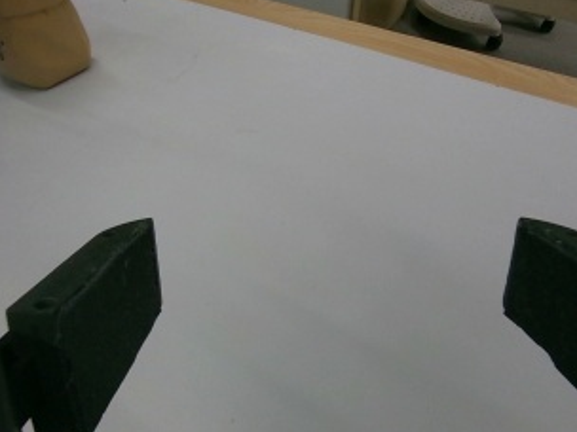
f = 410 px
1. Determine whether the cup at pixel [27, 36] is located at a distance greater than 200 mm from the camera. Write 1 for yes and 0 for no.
1
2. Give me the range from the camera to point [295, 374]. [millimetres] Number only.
182
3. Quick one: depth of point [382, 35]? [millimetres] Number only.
448
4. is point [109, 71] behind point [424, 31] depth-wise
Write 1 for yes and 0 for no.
0
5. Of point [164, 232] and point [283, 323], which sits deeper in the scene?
point [164, 232]
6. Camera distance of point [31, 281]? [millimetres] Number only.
214
